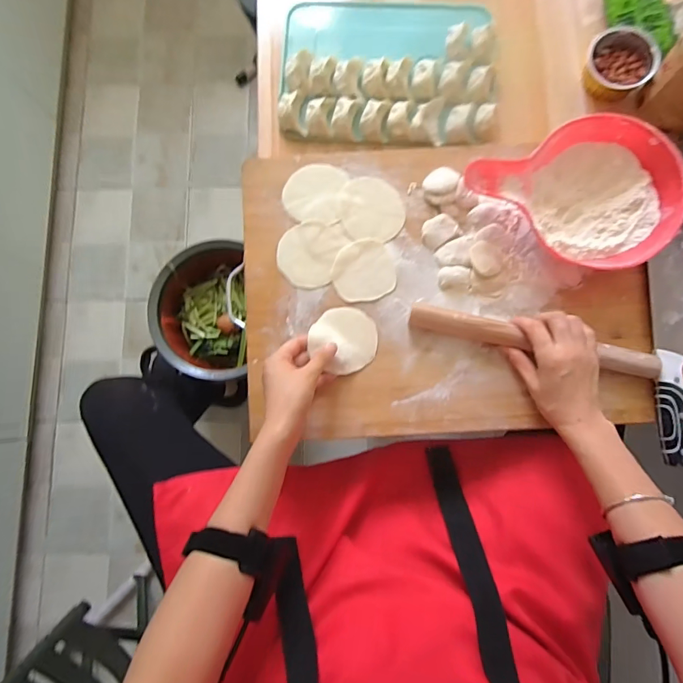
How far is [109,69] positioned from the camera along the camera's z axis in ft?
3.98

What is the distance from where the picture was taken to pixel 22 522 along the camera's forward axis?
42.77 inches

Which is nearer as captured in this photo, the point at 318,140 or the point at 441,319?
the point at 441,319

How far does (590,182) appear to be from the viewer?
0.50m

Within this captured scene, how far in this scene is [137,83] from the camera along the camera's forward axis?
1186 mm

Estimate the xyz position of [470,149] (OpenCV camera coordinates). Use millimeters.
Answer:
(162, -240, 538)

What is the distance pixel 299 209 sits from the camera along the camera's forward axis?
0.52 metres

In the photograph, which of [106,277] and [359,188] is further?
[106,277]

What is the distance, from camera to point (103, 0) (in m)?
1.28

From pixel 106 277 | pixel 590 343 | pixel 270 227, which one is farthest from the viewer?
pixel 106 277

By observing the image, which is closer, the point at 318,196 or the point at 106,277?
the point at 318,196

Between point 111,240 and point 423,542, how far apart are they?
105.4 centimetres

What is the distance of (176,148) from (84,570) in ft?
3.65

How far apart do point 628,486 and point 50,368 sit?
1246 mm

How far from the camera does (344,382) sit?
0.50 m

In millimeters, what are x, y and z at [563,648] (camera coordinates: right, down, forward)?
(212, 293, 410)

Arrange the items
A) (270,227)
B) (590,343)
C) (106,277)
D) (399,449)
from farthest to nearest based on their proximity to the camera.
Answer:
(106,277)
(399,449)
(270,227)
(590,343)

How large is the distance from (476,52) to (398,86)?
11.3 cm

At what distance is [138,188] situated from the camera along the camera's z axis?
3.767 ft

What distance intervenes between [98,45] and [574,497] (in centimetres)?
161.6

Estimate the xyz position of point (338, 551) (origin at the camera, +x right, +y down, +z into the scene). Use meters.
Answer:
(-0.003, 0.234, 0.479)

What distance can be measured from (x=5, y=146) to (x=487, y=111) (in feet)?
3.95

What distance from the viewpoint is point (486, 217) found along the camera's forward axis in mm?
509
